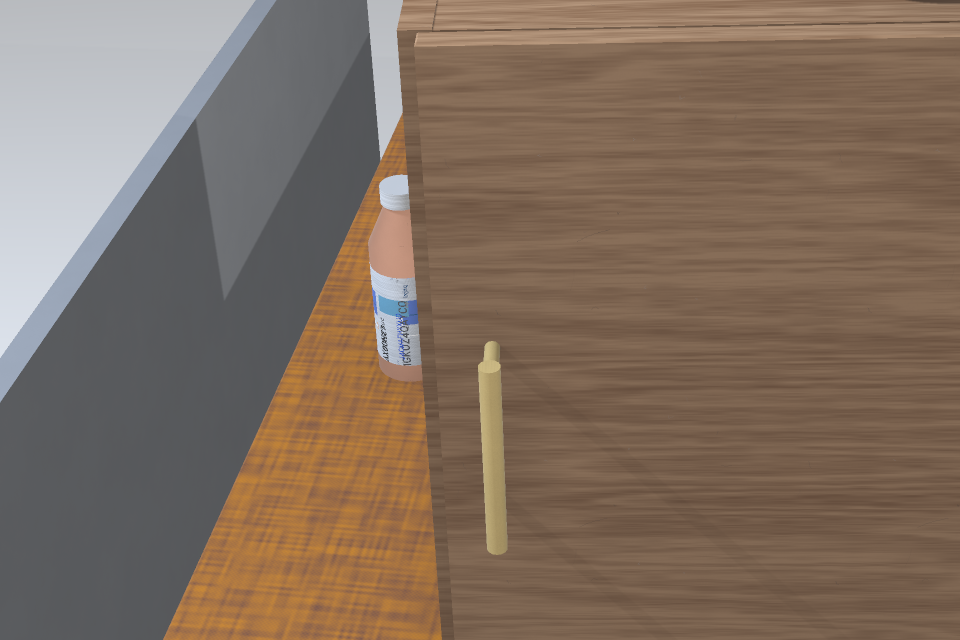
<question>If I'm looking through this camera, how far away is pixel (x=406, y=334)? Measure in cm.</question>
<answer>118.2 centimetres</answer>
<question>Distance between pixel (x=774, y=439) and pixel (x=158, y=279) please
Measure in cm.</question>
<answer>59.2 centimetres</answer>
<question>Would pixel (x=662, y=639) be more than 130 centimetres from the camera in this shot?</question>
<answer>nope</answer>
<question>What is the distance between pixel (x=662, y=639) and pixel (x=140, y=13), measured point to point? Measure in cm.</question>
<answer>313.6 centimetres</answer>
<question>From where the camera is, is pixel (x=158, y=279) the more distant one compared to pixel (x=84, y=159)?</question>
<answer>nope</answer>
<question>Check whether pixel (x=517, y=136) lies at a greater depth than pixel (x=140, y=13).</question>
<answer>nope</answer>
